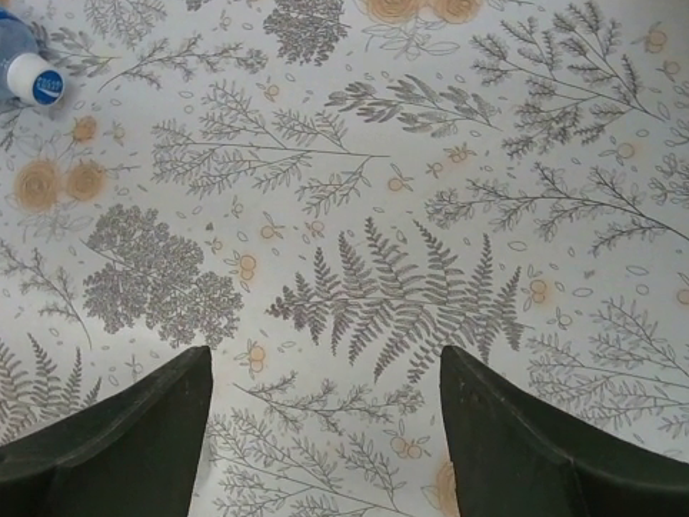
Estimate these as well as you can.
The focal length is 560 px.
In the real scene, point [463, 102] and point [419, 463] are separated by 0.22 m, point to point.
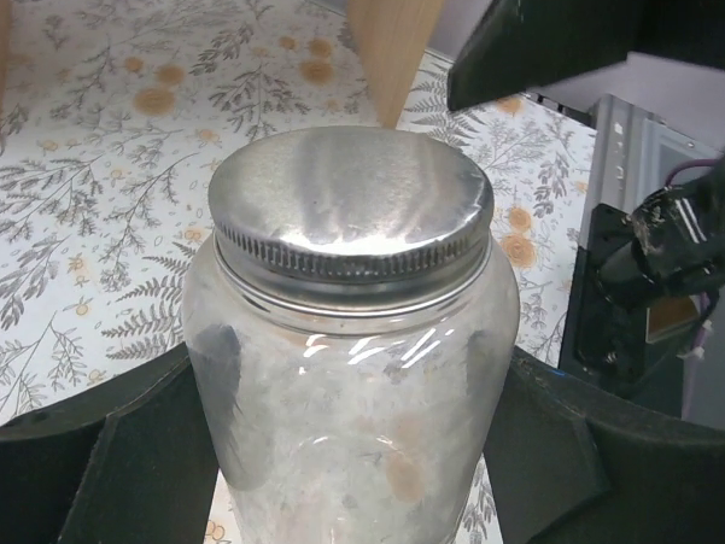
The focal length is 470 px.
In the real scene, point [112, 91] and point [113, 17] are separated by 0.11 m, point to point.
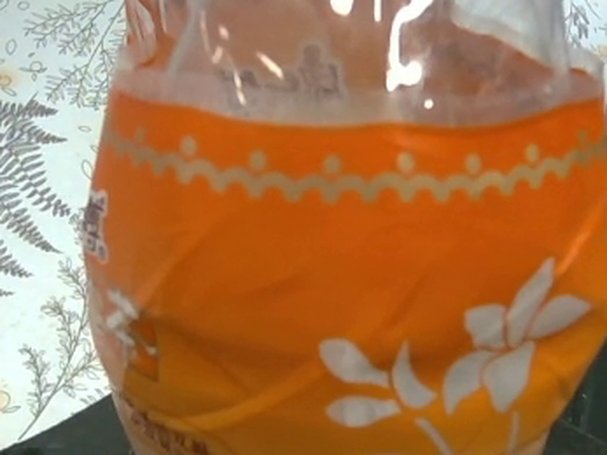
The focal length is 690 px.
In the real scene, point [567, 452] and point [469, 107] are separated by 0.04 m, point to point.
